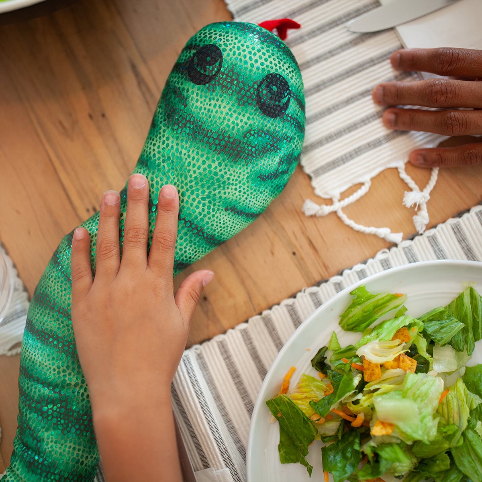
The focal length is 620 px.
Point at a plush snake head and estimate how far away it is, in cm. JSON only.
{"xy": [226, 133], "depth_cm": 42.6}
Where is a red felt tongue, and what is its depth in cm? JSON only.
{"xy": [280, 26], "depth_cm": 47.0}
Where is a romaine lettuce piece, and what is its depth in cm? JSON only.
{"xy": [292, 431], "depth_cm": 42.2}
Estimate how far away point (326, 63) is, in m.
0.488
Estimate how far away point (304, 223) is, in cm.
48.6
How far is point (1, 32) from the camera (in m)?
0.500
